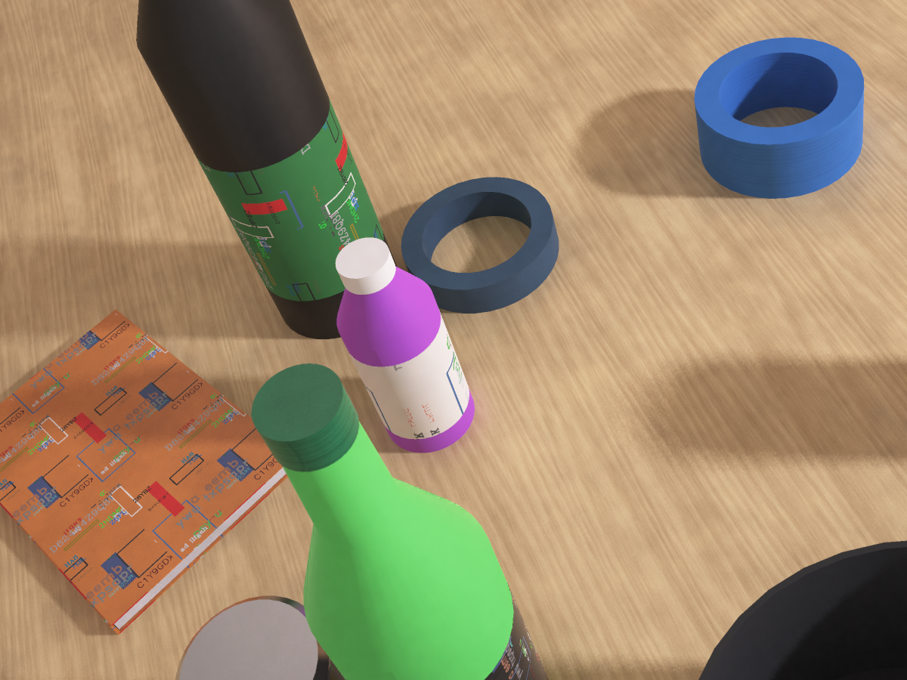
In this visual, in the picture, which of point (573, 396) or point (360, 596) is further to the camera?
point (573, 396)

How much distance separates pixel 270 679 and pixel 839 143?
1.610 ft

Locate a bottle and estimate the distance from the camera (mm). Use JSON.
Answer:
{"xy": [401, 349], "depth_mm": 648}

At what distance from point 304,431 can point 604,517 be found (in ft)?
1.110

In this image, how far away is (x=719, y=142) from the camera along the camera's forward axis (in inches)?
30.51

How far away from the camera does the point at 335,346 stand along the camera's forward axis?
2.611 feet

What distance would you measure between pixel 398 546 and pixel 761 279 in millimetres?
413

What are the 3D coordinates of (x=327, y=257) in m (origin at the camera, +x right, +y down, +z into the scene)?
(-0.080, -0.052, 0.746)

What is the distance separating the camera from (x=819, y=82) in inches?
31.67

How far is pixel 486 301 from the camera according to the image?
77.5 cm

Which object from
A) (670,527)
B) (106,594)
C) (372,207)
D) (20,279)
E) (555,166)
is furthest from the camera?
(20,279)

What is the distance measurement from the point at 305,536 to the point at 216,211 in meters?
0.320

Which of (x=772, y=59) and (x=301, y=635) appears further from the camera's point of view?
(x=772, y=59)

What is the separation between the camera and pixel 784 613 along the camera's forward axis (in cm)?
50.3

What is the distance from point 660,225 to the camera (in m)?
0.795

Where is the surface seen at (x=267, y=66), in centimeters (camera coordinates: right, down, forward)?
(-10.1, -14.9, 64.4)

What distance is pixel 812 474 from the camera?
0.648m

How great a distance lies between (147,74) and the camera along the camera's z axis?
106.5 centimetres
